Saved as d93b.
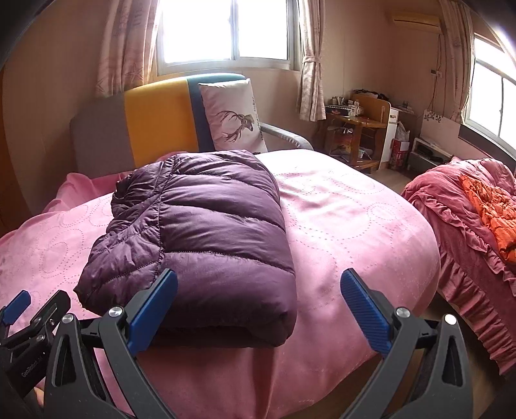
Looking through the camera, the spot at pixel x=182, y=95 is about 96 cm away.
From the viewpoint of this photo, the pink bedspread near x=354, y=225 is 34 cm away.
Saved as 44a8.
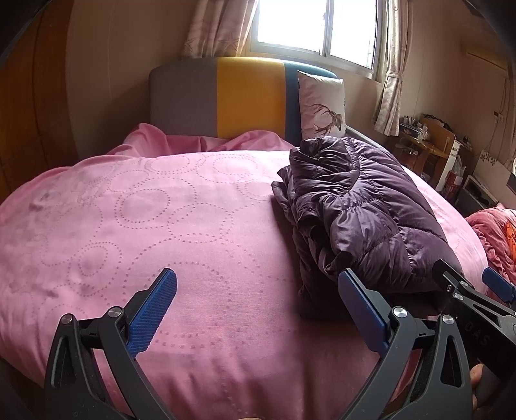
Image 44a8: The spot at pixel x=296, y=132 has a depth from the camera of 117 cm.
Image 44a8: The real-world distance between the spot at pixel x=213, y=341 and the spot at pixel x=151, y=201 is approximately 29 cm.
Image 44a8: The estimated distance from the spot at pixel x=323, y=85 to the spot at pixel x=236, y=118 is 57 cm.
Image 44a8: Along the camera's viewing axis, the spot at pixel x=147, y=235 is 28 cm out.
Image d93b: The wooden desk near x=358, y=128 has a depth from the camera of 155 cm.
